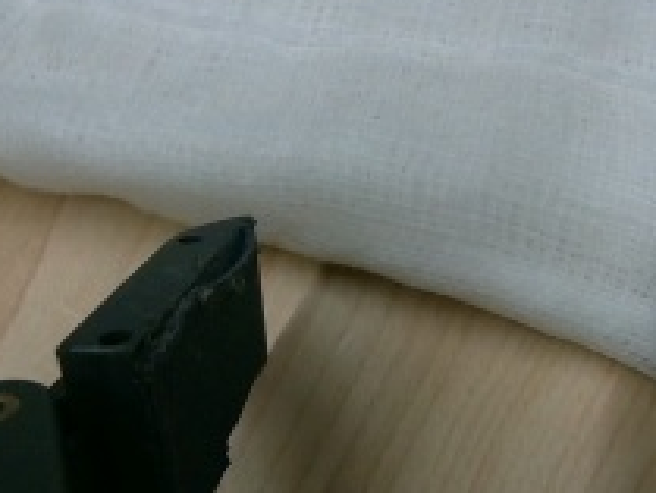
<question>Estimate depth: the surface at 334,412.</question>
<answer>10.3 centimeters</answer>
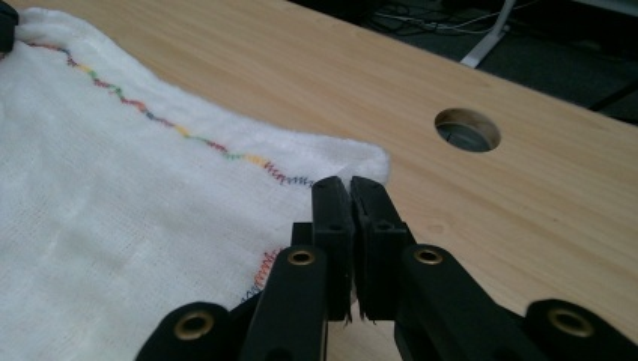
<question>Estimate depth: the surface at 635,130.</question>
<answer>25.9 centimeters</answer>
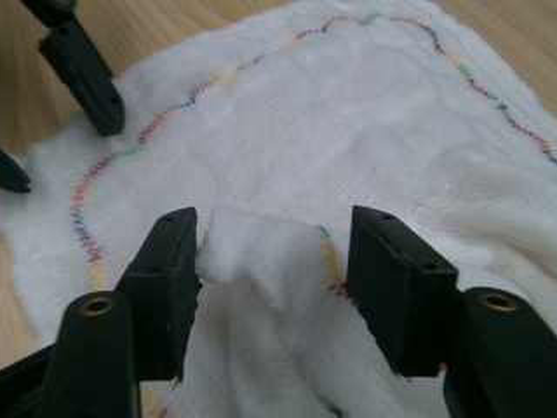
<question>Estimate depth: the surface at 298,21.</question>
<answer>21.5 centimeters</answer>
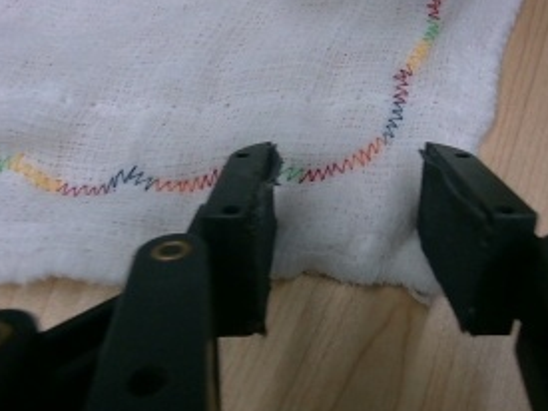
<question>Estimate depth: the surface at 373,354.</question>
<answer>10.0 centimeters</answer>
